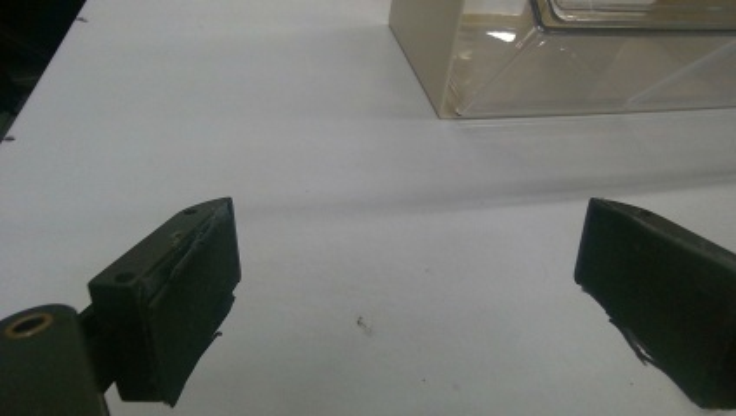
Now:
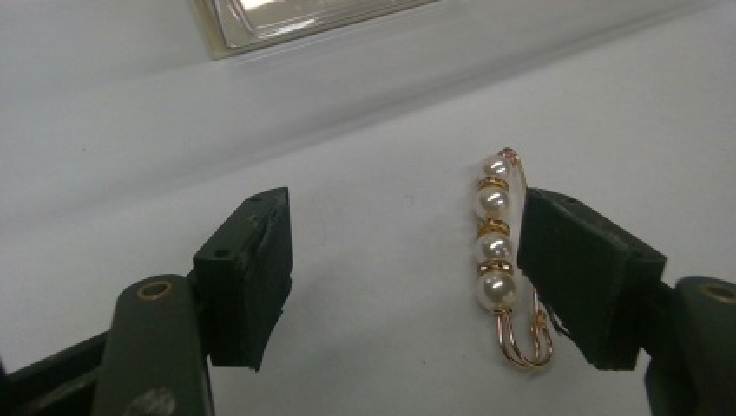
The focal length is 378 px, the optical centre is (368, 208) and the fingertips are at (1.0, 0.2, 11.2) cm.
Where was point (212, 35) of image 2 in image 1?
[444, 100]
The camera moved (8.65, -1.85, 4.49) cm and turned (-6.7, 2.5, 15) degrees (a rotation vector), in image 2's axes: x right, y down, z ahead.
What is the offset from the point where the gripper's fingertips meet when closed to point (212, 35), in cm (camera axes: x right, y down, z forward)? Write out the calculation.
In image 1: (444, 100)
Lens distortion: small
Corrected for the turn = (444, 100) rotated by (6.7, -2.5, -15) degrees = (393, 37)
Shift in x = 393 - 212 = 181 px
Pixels from centre = 393 - 368 = 25 px
Depth = (focal length · move right - pixels from centre · move ahead) / shift = (378 · 8.65 - 25 · 4.49) / 181 = (3269.7 - 112.25) / 181 = 3157.45 / 181 = 17.4 cm
Right of the camera = (x - centre x) · depth / focal length = (212 - 368) · 17.4 / 378 = -7.2 cm
Down from the camera = (y - centre y) · depth / focal length = (35 - 208) · 17.4 / 378 = -8.0 cm
Offset = (right, down, depth) - fingertips = (-7.2, -8.0, 17.4) - (1.0, 0.2, 11.2) = (-8.2, -8.2, 6.2) cm
Between the fingers? no
